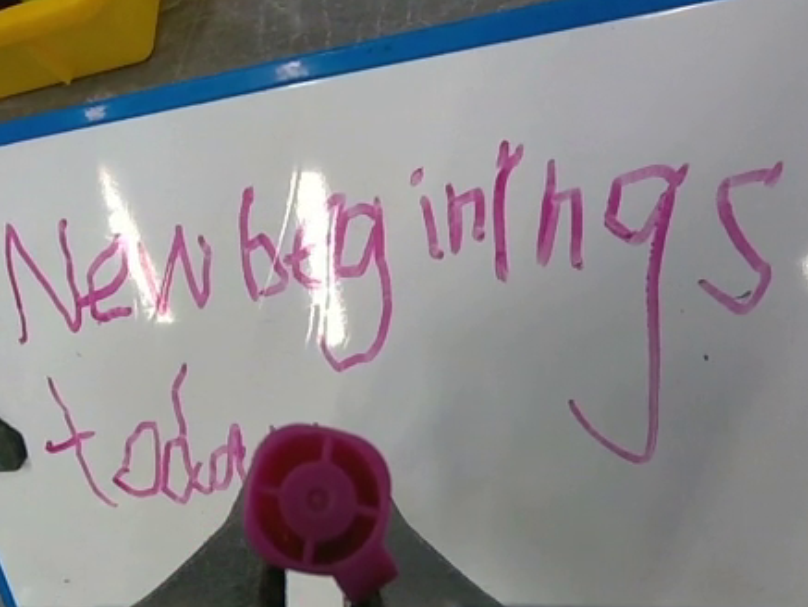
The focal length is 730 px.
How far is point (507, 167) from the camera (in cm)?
15.6
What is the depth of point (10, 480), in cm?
26.1
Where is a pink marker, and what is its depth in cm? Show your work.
Position in the image: (318, 482)
Edges: (311, 427), (322, 572)
Size in pixels = sqrt((322 - 311)^2 + (572 - 427)^2) = 145 px
Physical size: about 1.6 cm
Distance from the camera = focal length * physical size / size in pixels = 730 * 1.6 / 145 = 8.1 cm
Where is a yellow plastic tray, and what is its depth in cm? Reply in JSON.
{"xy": [93, 28], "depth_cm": 36.3}
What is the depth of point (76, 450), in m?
0.242
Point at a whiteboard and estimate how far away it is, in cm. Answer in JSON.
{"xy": [585, 250], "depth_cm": 15.7}
